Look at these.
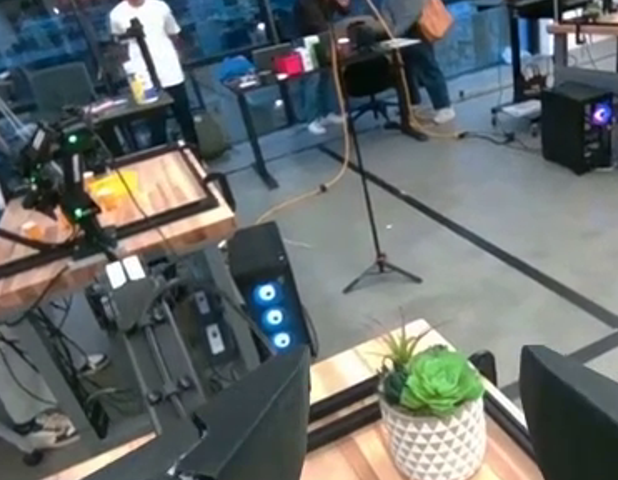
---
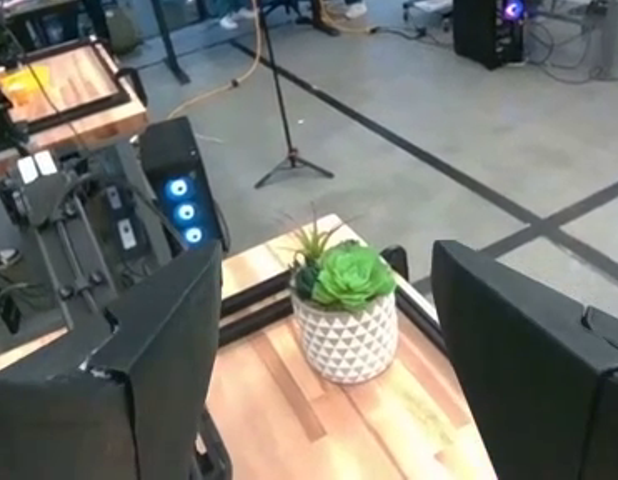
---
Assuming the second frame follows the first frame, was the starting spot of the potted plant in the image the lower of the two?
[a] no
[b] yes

b

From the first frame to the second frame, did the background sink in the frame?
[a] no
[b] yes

a

